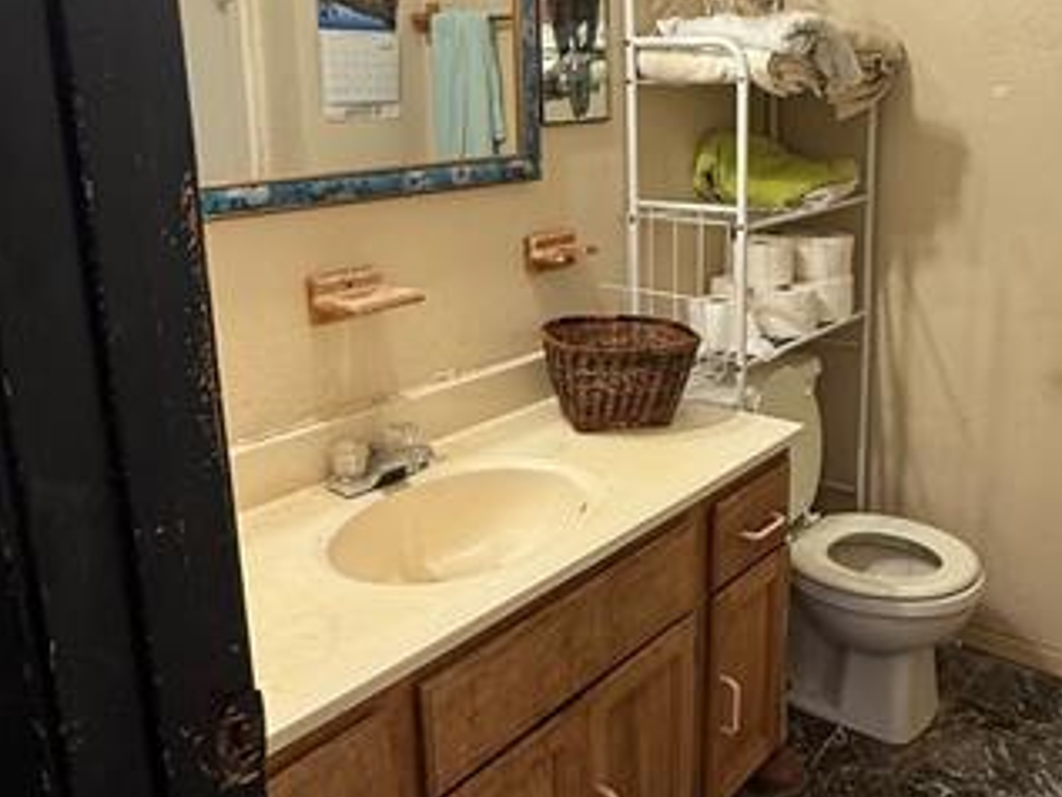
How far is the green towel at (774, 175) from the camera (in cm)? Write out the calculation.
Opposite edges: (693, 157), (854, 184)
Physical size ≈ 36.4 cm
Size in the image = √((854 - 693)² + (184 - 157)²) = 163 px
Focal length ≈ 1010 px
Distance from the camera = focal length · physical size / size in the image = 1010 · 36.4 / 163 = 225.5 cm
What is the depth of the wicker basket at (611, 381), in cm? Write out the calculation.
Opposite edges: (543, 356), (698, 356)
Physical size ≈ 27.3 cm
Size in the image = 698 - 543 = 155 px
Distance from the camera = focal length · physical size / size in the image = 1010 · 27.3 / 155 = 177.9 cm
